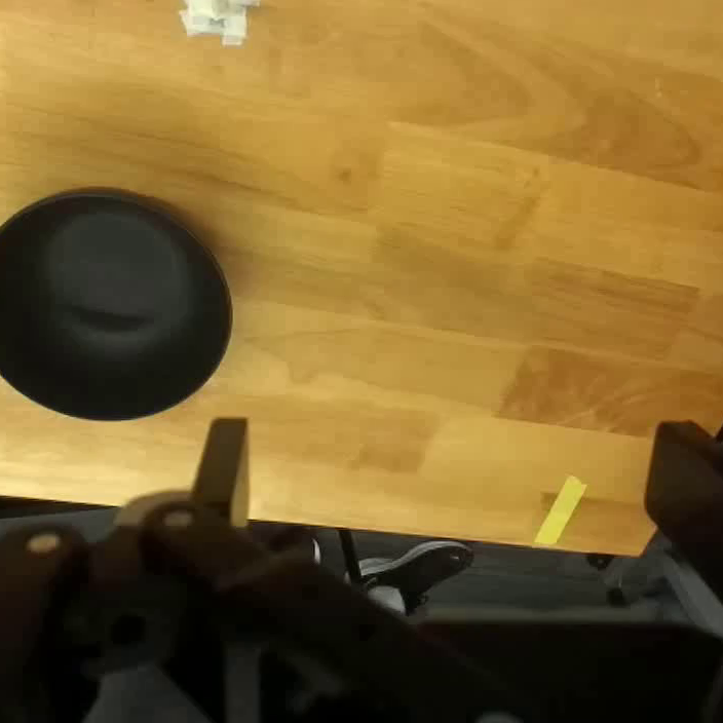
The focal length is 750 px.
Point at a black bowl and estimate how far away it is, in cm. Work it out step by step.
Location: (99, 290)
Edge pixels: (10, 217), (188, 396)
Size in pixels = √((188 − 10)² + (396 − 217)²) = 252 px
Physical size ≈ 17.0 cm
Depth = focal length × physical size / size in pixels = 750 × 17.0 / 252 = 50.6 cm
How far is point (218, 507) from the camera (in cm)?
12.4
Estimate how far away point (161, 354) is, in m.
0.567
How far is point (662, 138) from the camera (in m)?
0.548
